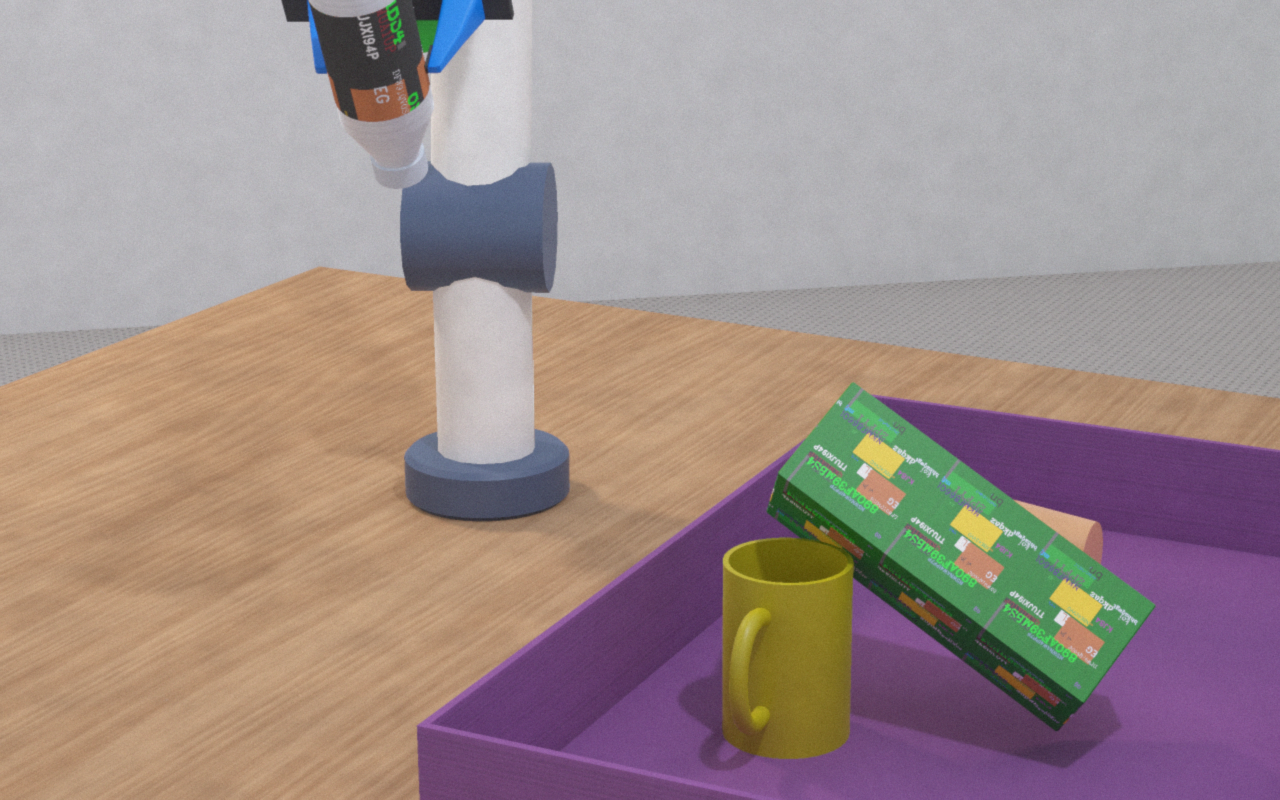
- camera depth of the spot at <344, 253>: 4.78 metres
- estimated depth of the mug @ <787, 647>: 1.29 metres
- estimated depth of the box @ <958, 557>: 1.29 metres
- dist the box @ <958, 557> to the bottle @ <378, 82>: 0.39 metres
- depth reading for the bottle @ <378, 82>: 1.26 metres
